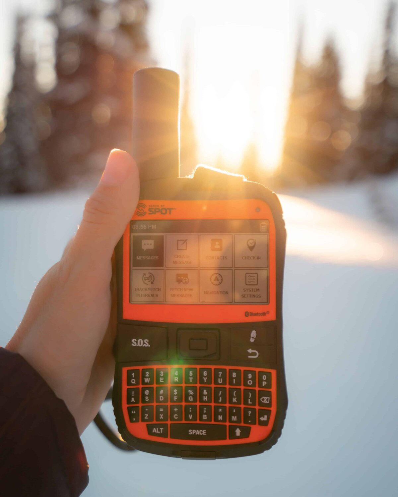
Question: Check the length of the qwerty keyboard. Report lengths in centimetres. Round it.
Answer: approximately 6 centimetres

Question: In the real world, how long is the orange gps device near (196, 301) in centimetres? Round it.
Answer: approximately 17 centimetres

Question: At what distance from the camera does the orange gps device near (196, 301) appear in centimetres? Round it.
Answer: approximately 25 centimetres

Question: For a 3 centimetres opening, is the orange gps device near (196, 301) narrow enough? Yes or no?
Answer: no

Question: Along the viewing direction, how far away is the qwerty keyboard in centimetres? Round it.
Answer: approximately 25 centimetres

